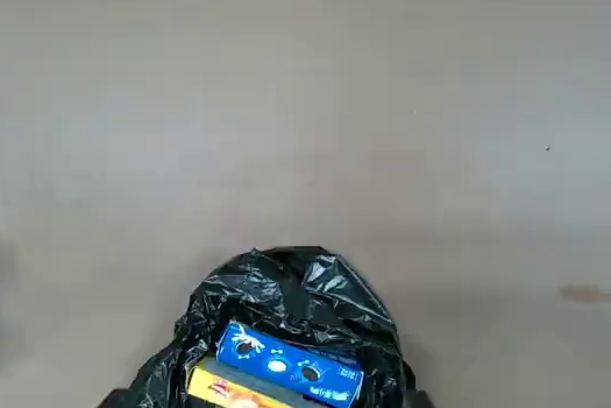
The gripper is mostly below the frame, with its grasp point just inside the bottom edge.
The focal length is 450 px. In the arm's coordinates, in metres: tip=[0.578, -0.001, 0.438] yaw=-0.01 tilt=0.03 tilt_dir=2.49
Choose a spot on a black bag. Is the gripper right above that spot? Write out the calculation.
Black bag: pixel (298, 294)
Going straight down, the gripper lands at: (304, 257)
Error right in the image ≈ -0.005 m
Error up in the image ≈ -0.032 m
Image right, in the arm's axes = (cos(yaw), sin(yaw)) = (cos(-0.01), sin(-0.01)) = (1.000, -0.010)
Image up, in the arm's axes = (-sin(yaw), cos(yaw)) = (0.010, 1.000)
Move = error right * image right + error up * image up = -0.005 * (1.000, -0.010) + (-0.032) * (0.010, 1.000) = (-0.005, -0.032) m
Goal = tip + move = (0.578, -0.001) + (-0.005, -0.032) = (0.573, -0.033) m
Distance to move = sqrt((-0.005)^2 + (-0.032)^2) = 0.032 m
Lined up (within 0.02 m)? 0.032 >= 0.02, so no
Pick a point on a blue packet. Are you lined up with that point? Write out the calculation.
Blue packet: pixel (332, 381)
Going straight down, the gripper lands at: (304, 257)
Error right in the image ≈ 0.034 m
Error up in the image ≈ -0.150 m
Image right, in the arm's axes = (cos(yaw), sin(yaw)) = (cos(-0.01), sin(-0.01)) = (1.000, -0.010)
Image up, in the arm's axes = (-sin(yaw), cos(yaw)) = (0.010, 1.000)
Move = error right * image right + error up * image up = 0.034 * (1.000, -0.010) + (-0.150) * (0.010, 1.000) = (0.033, -0.150) m
Goal = tip + move = (0.578, -0.001) + (0.033, -0.150) = (0.611, -0.151) m
Distance to move = sqrt(0.033^2 + (-0.150)^2) = 0.154 m
Lined up (within 0.02 m)? 0.154 >= 0.02, so no
